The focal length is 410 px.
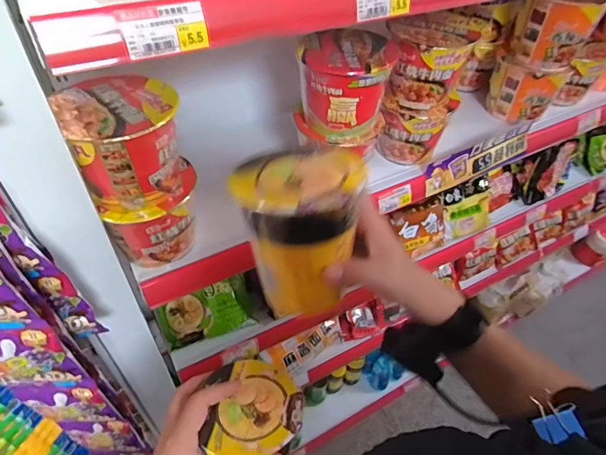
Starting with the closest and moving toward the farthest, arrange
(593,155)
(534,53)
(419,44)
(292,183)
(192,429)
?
1. (292,183)
2. (192,429)
3. (419,44)
4. (534,53)
5. (593,155)

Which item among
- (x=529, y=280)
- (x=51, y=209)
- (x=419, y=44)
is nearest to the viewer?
(x=51, y=209)

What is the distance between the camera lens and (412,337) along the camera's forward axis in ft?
1.30

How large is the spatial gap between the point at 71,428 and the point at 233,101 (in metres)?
0.57

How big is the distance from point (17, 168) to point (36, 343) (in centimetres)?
15.3

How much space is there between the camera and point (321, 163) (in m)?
0.33

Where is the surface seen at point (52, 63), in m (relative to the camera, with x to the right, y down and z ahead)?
(-0.190, -0.124, 0.310)

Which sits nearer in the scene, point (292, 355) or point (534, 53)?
point (534, 53)

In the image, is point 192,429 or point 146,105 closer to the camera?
point 192,429

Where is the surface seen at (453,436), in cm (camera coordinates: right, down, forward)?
(11.2, 15.6, 30.5)

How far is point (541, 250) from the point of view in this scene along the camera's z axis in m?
1.29

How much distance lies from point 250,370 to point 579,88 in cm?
80.8

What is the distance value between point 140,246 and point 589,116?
859 millimetres

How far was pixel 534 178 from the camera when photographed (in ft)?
3.31

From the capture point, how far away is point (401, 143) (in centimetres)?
67.4

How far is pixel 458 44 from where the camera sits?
0.55 metres

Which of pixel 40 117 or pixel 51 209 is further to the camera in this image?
pixel 51 209

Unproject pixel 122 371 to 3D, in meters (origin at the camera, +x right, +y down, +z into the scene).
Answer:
(-0.271, 0.216, 0.613)

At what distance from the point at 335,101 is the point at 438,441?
395mm

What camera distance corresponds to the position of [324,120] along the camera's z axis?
0.55m

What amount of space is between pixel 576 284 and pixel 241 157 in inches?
63.10

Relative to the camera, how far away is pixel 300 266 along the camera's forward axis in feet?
1.05

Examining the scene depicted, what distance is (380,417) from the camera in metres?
1.37
